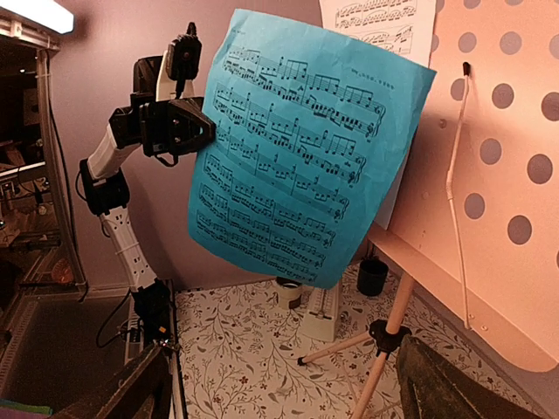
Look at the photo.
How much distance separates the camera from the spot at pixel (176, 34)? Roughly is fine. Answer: 642 millimetres
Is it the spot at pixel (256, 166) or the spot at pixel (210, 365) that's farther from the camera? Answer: The spot at pixel (210, 365)
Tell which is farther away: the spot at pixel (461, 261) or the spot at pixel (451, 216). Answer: The spot at pixel (451, 216)
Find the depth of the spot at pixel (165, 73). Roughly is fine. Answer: 312 millimetres
